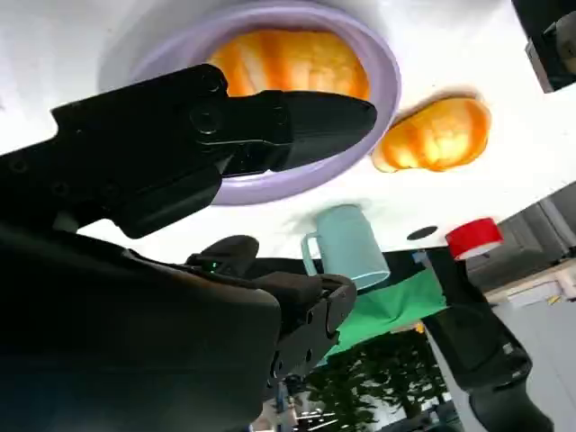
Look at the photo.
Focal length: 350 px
Input: Depth order question: does the surface at (x=479, y=169) come after the surface at (x=556, y=97) going away from the camera?
Output: Yes.
Input: Find the real distance, not the image one, between the surface at (x=408, y=307) and the surface at (x=266, y=244).
Output: 63.5 cm.
Input: I'm trying to tell which is farther from the camera, the surface at (x=302, y=216) or the surface at (x=403, y=399).
Output: The surface at (x=403, y=399).
Input: Camera-to-surface at (x=266, y=244) range?
Output: 51.0 cm.
Input: the surface at (x=312, y=417) vs the surface at (x=408, y=307), which is further away
Output: The surface at (x=312, y=417).
